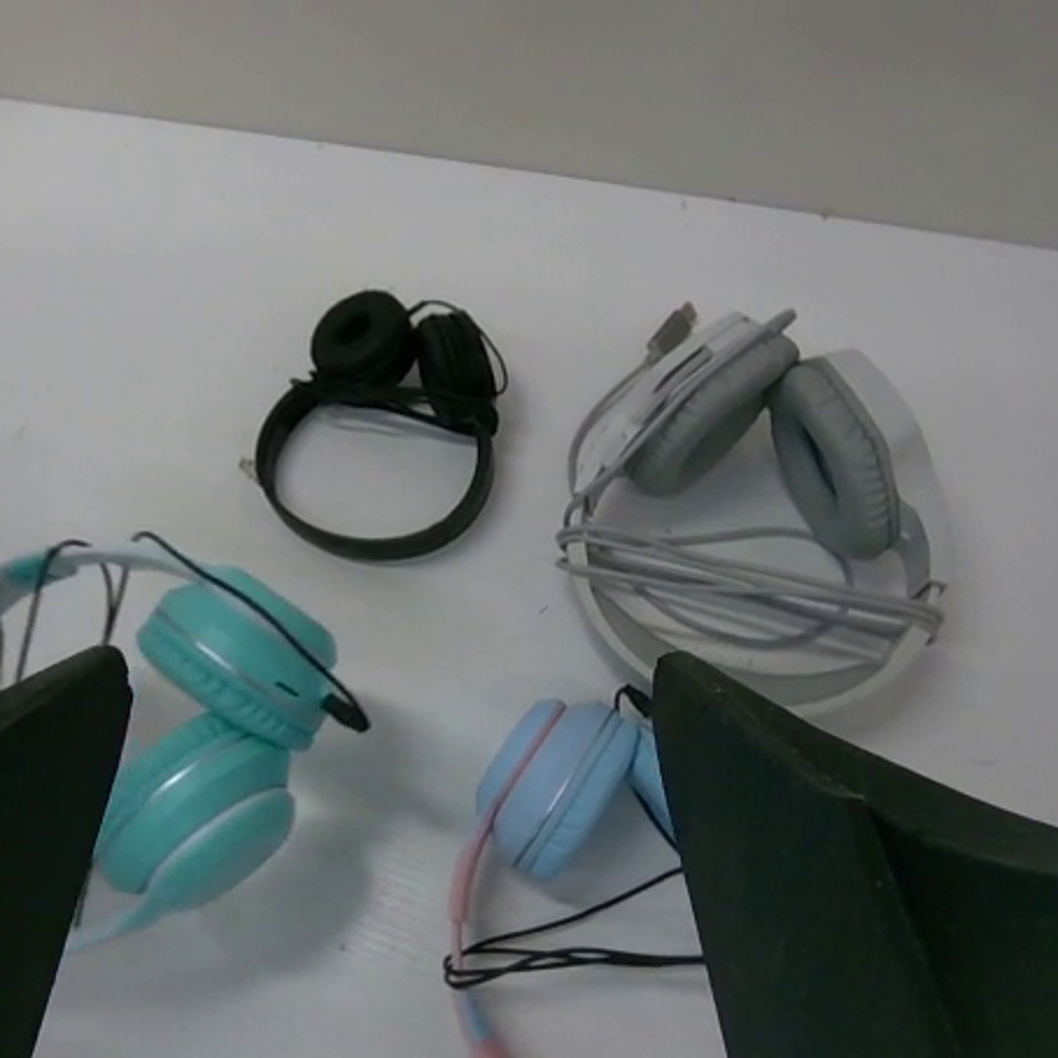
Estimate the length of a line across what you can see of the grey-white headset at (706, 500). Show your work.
Actual size ≈ 18.9 cm
Edges: (570, 481), (946, 534)
Apparent size = sqrt((946 - 570)^2 + (534 - 481)^2) = 380 px
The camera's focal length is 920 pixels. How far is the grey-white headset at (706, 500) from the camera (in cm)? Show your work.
Distance = focal length * actual size / apparent size = 920 * 18.9 / 380 = 45.8 cm
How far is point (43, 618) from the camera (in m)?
0.55
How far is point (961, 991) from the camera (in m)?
0.06
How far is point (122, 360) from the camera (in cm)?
64.6
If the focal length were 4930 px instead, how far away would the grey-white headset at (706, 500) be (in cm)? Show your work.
Distance = focal length * actual size / apparent size = 4930 * 18.9 / 380 = 245.2 cm
